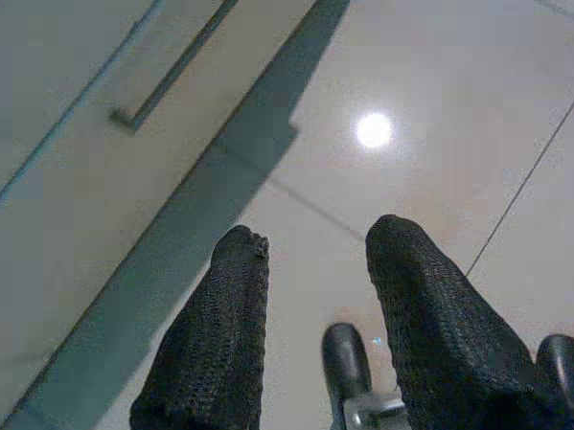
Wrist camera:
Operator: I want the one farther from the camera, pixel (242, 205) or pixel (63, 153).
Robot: Pixel (242, 205).
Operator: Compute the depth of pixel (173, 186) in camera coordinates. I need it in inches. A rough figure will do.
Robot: 24 inches.
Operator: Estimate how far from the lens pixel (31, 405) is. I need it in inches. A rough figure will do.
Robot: 26 inches.
